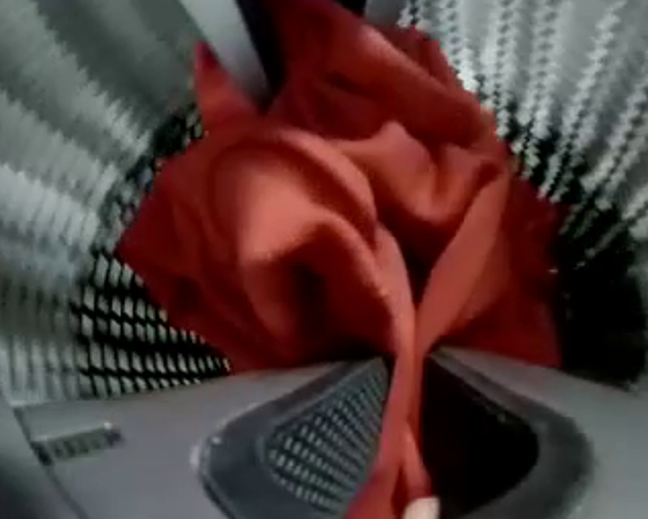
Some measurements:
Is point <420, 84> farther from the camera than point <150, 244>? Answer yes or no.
No
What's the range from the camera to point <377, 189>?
Around 111 mm
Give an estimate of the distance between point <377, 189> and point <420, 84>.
Around 48 mm
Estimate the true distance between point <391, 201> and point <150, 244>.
Around 124 mm
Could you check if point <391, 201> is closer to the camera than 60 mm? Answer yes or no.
No
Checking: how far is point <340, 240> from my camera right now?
Around 102 mm
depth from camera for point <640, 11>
Around 60 mm
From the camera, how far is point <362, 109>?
Around 114 mm
